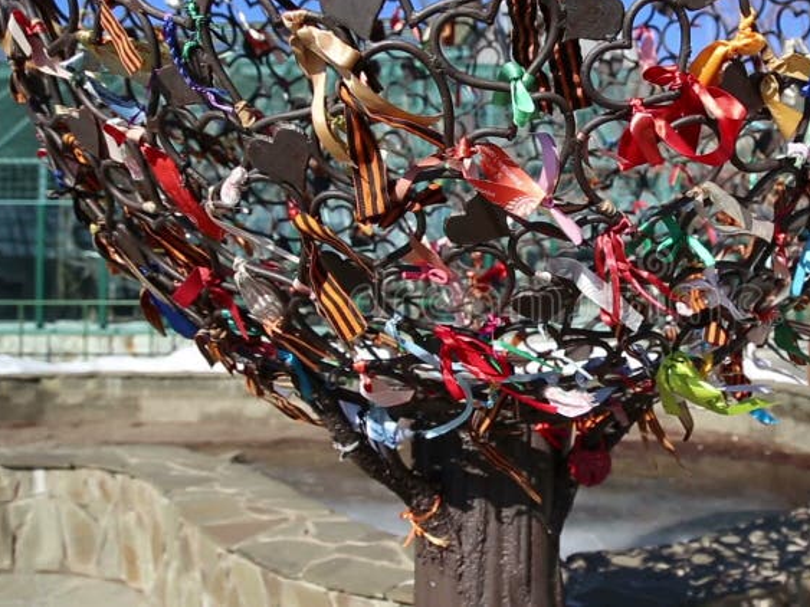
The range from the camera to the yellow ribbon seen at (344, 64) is 1.01 m.
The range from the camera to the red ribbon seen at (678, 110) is 1.07 m.
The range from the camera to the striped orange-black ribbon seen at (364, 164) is 1.05 m.
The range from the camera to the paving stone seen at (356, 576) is 2.09 m.
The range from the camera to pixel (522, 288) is 1.21 m.
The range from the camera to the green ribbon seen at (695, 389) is 1.22 m.
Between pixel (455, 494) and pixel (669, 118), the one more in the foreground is pixel (669, 118).
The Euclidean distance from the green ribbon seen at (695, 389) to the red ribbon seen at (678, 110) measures 0.32 m.
